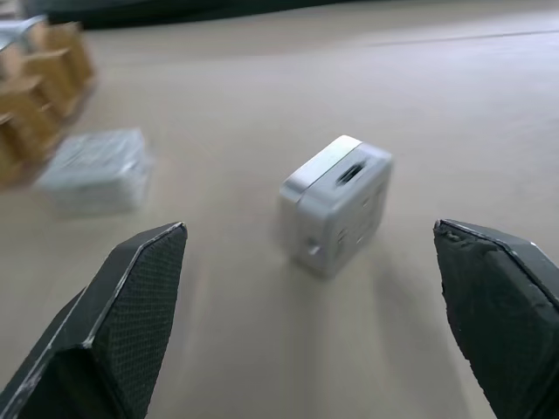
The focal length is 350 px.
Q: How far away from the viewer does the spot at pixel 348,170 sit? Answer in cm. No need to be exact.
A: 13 centimeters.
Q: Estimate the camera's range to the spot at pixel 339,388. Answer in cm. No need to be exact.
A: About 10 centimeters from the camera.
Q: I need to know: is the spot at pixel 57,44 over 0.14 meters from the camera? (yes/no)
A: Yes.
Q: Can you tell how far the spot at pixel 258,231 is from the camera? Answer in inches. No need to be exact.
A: Roughly 6 inches from the viewpoint.
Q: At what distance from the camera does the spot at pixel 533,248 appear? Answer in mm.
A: About 71 millimeters from the camera.
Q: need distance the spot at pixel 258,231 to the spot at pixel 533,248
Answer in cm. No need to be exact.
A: I get 10 centimeters.
